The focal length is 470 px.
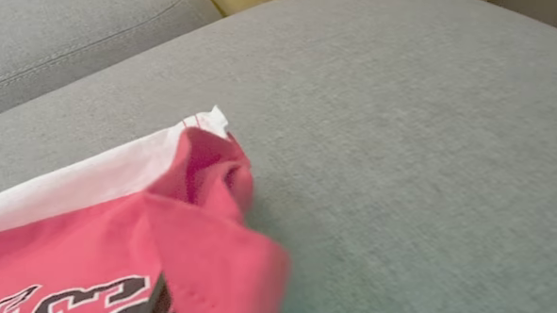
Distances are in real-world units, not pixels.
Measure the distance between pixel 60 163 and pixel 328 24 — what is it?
193 mm

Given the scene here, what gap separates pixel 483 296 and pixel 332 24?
21.4cm

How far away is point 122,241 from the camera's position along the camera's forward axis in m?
0.127

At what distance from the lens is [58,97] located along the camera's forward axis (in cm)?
30.6

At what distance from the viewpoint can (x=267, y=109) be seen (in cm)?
24.7

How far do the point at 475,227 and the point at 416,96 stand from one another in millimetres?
85

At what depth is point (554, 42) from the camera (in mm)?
278

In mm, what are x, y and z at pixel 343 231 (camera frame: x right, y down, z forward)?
(24, 29, 180)

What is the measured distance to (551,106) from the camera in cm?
23.0

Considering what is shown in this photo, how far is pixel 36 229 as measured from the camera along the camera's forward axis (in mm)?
146

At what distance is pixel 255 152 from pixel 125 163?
0.075 m

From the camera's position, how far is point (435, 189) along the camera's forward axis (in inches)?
7.62

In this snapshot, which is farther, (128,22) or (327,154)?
(128,22)

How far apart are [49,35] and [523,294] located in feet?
1.467

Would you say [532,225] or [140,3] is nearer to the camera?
[532,225]

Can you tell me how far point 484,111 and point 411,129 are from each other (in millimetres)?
35

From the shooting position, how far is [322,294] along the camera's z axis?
0.160 m

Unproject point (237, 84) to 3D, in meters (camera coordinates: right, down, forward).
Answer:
(-0.024, -0.041, 0.273)

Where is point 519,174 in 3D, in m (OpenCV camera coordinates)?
(0.093, 0.008, 0.197)

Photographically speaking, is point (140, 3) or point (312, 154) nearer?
point (312, 154)

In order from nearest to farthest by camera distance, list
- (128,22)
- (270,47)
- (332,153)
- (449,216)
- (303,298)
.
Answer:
(303,298), (449,216), (332,153), (270,47), (128,22)

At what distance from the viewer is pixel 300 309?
0.510 feet

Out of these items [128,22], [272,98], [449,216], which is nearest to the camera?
[449,216]
